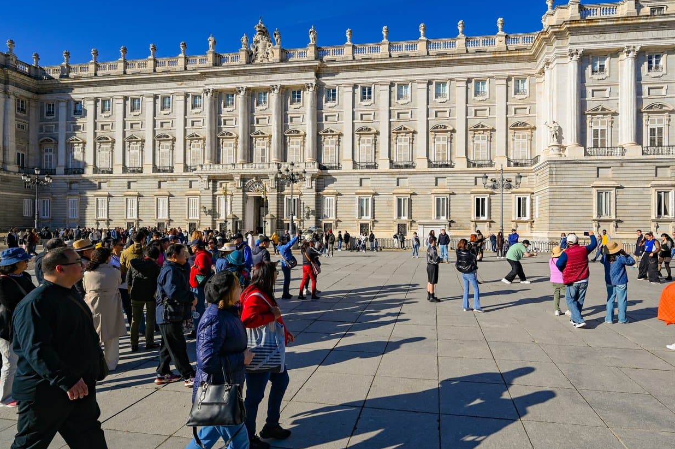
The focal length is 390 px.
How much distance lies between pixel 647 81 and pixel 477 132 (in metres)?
13.7

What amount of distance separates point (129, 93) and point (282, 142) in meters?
18.2

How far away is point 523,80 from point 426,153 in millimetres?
11157

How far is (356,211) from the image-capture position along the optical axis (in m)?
37.3

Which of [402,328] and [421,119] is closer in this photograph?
[402,328]

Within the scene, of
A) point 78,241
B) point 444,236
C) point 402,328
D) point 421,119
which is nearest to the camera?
point 78,241

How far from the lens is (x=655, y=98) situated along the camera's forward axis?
1120 inches

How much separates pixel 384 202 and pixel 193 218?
19.6 metres

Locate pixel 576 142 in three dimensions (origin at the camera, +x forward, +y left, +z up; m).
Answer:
(29.00, -19.14, 6.57)

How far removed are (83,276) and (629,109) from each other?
3618 cm

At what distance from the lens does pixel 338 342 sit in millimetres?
6889

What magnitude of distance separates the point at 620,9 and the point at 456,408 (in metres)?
37.8

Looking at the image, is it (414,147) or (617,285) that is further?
(414,147)

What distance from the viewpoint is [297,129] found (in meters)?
39.4

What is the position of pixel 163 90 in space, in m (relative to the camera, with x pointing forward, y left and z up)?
(43.16, 18.05, 14.09)

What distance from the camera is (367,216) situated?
37049mm

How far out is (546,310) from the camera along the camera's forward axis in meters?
9.00

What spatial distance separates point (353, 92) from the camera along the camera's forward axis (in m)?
38.3

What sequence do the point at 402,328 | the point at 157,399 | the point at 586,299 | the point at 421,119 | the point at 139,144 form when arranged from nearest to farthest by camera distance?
the point at 157,399 < the point at 402,328 < the point at 586,299 < the point at 421,119 < the point at 139,144

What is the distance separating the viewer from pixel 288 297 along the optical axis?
10944 mm

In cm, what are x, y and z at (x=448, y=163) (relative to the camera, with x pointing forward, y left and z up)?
(3600, -1074, 587)

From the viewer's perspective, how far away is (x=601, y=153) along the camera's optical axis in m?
28.6

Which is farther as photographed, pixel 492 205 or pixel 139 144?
pixel 139 144
